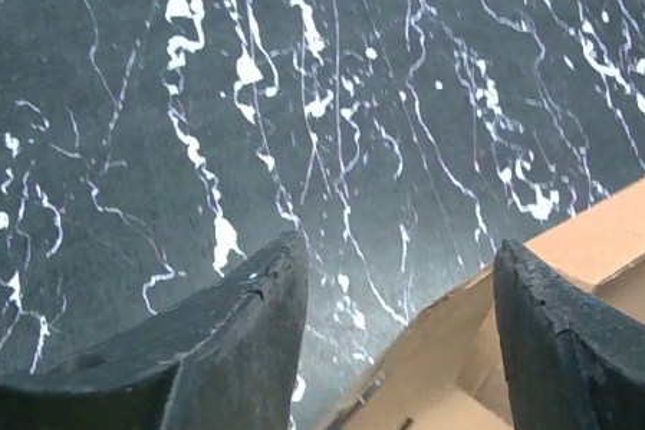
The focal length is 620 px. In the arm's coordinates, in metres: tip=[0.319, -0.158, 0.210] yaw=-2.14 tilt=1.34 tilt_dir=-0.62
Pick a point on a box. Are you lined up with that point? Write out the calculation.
Box: at (421, 417)
Going straight down, the gripper lands at: (312, 373)
Error right in the image ~ 0.054 m
Error up in the image ~ -0.021 m
Image right, in the arm's axes = (cos(yaw), sin(yaw)) = (cos(-2.14), sin(-2.14)) = (-0.539, -0.842)
Image up, in the arm's axes = (-sin(yaw), cos(yaw)) = (0.842, -0.539)
Move = error right * image right + error up * image up = 0.054 * (-0.539, -0.842) + (-0.021) * (0.842, -0.539) = (-0.047, -0.034) m
New position = tip + move = (0.319, -0.158) + (-0.047, -0.034) = (0.272, -0.192) m
Length of the move = sqrt((-0.047)**2 + (-0.034)**2) = 0.058 m
Lined up (within 0.02 m)? 0.058 >= 0.02, so no
